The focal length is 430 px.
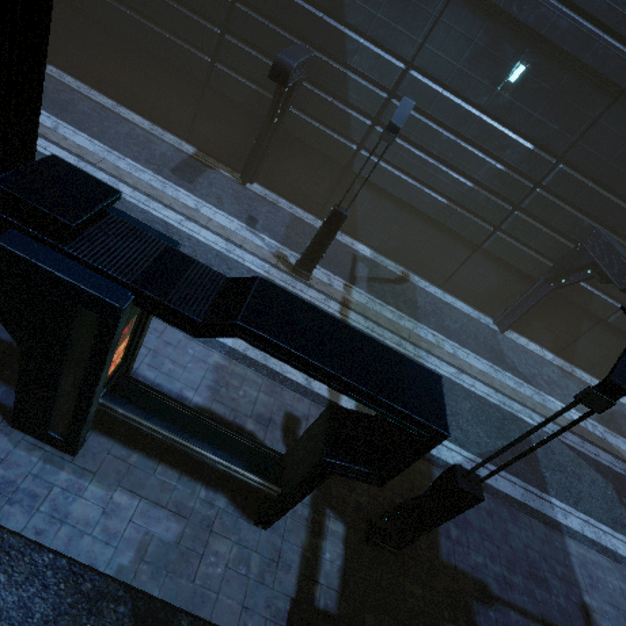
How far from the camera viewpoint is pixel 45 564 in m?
5.53

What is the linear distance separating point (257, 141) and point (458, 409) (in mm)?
11531

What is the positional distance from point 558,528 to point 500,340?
814 cm

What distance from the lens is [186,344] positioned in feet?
30.9

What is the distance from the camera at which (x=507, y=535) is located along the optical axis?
1040 centimetres

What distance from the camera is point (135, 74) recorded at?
52.0 ft

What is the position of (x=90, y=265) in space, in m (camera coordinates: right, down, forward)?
(-2.58, -0.54, 4.77)

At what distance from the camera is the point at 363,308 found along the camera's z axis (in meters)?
14.5

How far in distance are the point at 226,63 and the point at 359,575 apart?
1579 centimetres

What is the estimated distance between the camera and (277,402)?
961 cm

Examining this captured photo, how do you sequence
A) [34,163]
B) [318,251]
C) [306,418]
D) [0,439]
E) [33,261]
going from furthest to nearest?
[318,251] > [306,418] > [0,439] > [34,163] > [33,261]

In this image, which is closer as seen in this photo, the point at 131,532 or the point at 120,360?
the point at 131,532

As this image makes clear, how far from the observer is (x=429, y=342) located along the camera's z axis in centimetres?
1515

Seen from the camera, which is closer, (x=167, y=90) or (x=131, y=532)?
(x=131, y=532)

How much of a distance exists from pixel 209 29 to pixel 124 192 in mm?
6729

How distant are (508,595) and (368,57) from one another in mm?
15234

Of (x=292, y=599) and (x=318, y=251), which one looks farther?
(x=318, y=251)

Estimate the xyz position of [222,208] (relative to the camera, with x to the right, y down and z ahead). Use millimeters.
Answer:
(-3164, -3521, 14625)

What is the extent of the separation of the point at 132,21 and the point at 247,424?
47.9 feet

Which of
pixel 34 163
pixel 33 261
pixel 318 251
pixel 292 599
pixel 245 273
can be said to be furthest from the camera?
pixel 318 251

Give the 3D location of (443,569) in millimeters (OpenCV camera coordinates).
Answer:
(2518, 5092, 8751)

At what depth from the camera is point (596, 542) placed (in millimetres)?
11979

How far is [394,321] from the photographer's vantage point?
1511cm
